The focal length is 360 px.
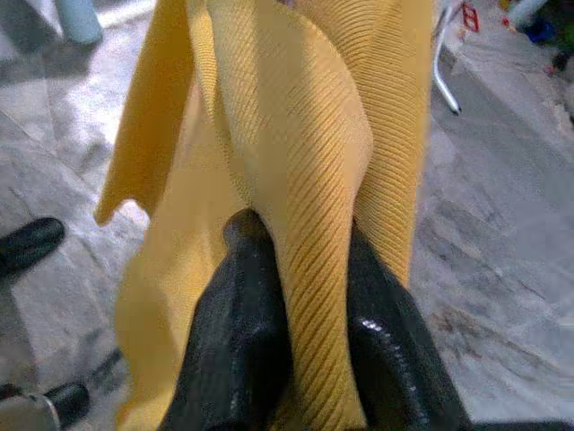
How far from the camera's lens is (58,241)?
2.331 feet

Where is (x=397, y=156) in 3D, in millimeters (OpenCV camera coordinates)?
(27, -13, 88)

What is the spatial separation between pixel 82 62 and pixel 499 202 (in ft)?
4.081

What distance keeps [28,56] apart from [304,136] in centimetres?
102.8

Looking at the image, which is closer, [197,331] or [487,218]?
[197,331]

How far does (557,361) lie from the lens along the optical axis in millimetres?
1006

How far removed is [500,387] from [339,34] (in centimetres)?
110.3

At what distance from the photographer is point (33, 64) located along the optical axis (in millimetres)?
827

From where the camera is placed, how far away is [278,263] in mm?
62

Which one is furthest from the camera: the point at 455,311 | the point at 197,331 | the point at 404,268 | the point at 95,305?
the point at 455,311

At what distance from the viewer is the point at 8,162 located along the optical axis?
0.737m

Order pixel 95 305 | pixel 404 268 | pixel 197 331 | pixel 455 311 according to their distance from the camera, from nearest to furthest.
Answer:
pixel 197 331, pixel 404 268, pixel 95 305, pixel 455 311

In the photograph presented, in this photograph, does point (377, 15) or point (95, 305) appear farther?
point (95, 305)

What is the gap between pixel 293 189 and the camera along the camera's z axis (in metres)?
0.064

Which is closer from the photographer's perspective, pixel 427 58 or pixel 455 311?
pixel 427 58

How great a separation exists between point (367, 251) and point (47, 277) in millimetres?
791

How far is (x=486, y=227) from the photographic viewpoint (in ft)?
3.577

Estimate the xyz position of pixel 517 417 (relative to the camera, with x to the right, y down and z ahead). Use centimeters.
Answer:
(58.3, 51.8, 91.1)

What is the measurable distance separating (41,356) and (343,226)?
777mm

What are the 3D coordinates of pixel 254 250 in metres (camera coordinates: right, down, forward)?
(-0.006, 0.007, 0.064)

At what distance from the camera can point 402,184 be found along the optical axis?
87 millimetres

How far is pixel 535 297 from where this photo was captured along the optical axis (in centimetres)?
105.9
